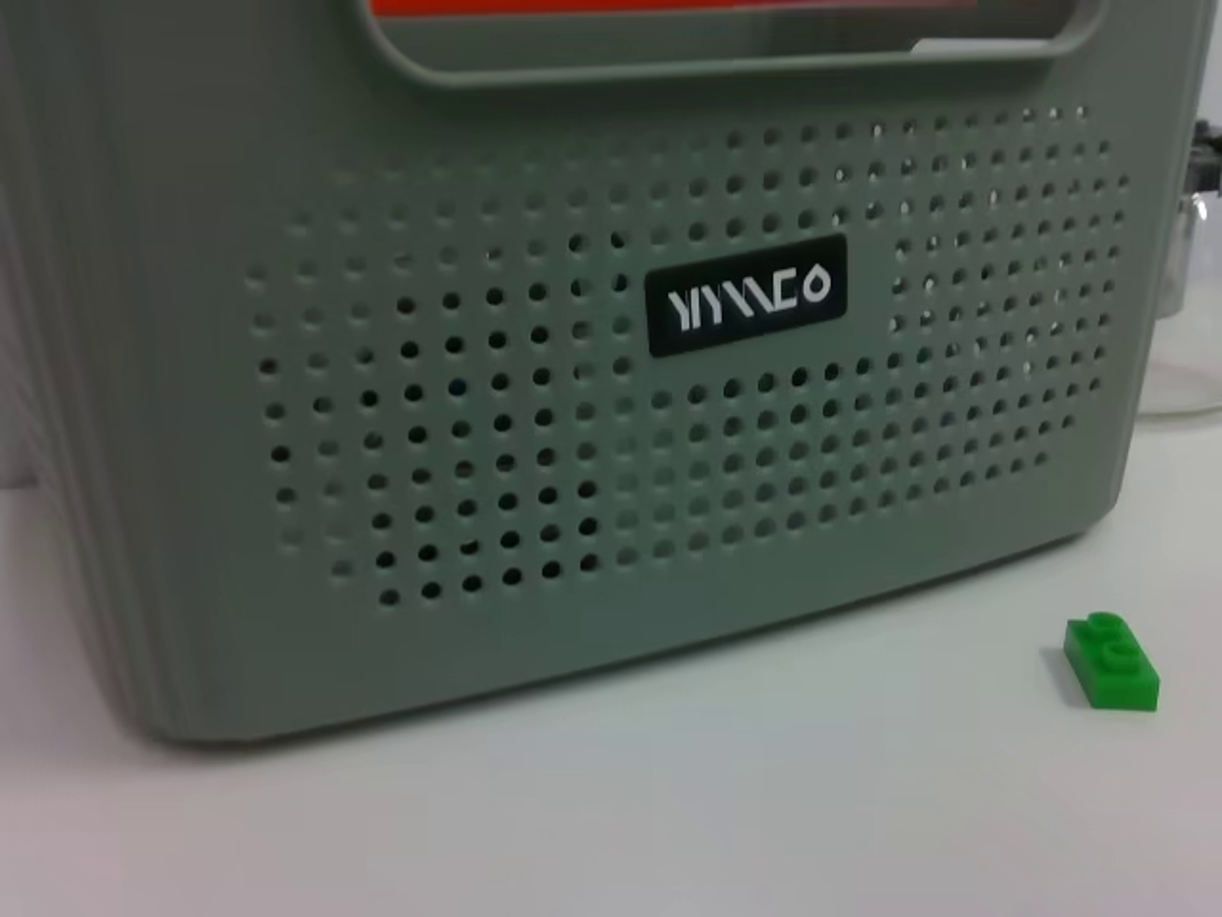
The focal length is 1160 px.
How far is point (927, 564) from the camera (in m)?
0.35
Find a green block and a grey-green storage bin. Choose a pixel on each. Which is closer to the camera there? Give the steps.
Green block: at (1114, 669), depth ~ 30.8 cm
Grey-green storage bin: at (392, 444), depth ~ 26.9 cm
Comparison: 26.9 < 30.8
Closer: grey-green storage bin
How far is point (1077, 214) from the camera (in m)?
0.34
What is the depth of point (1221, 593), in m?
0.36
